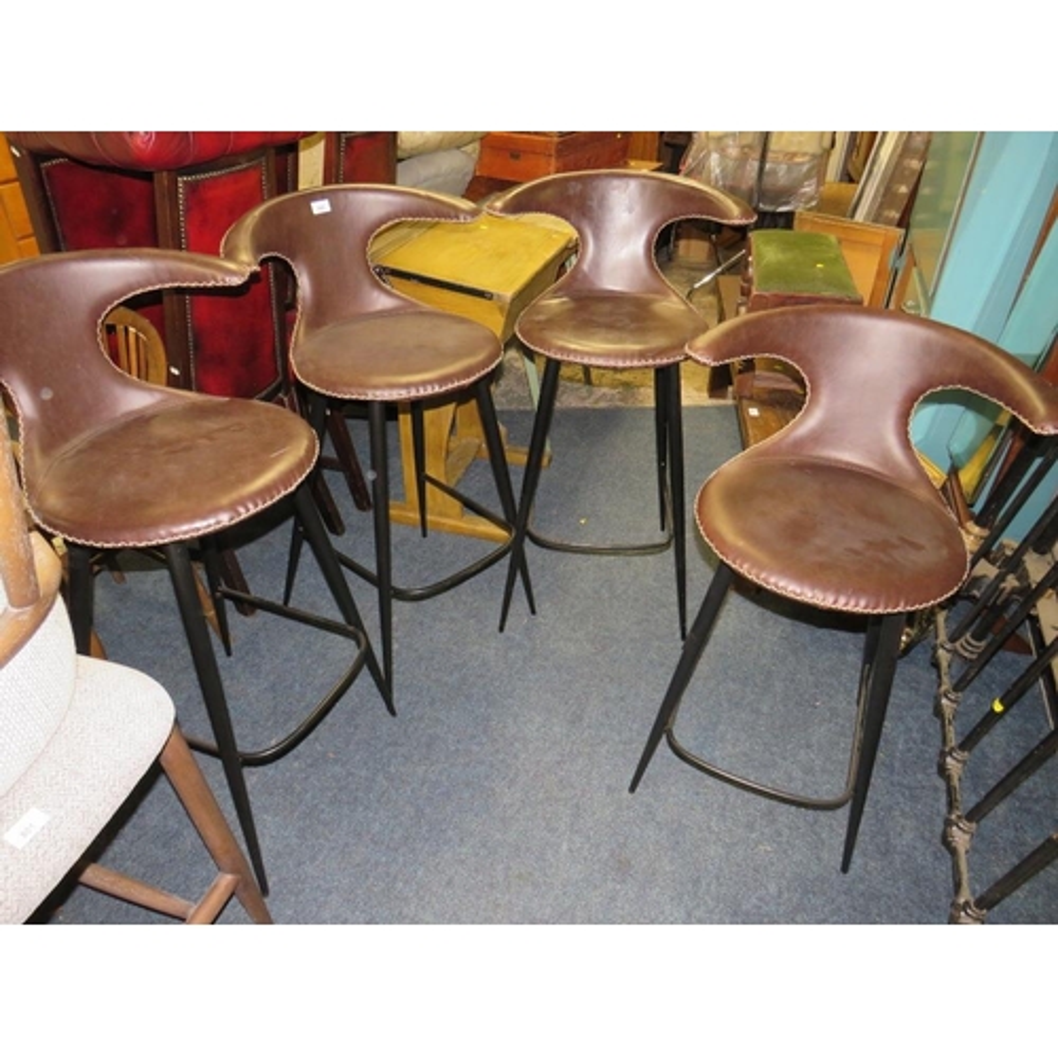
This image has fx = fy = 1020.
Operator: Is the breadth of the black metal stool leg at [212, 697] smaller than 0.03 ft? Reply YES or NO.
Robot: NO
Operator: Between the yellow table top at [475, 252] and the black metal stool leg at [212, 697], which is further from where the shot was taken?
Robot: The yellow table top
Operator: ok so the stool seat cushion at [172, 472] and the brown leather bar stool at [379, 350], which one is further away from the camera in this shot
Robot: The brown leather bar stool
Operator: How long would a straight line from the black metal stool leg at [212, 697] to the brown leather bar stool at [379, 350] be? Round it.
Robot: 2 ft
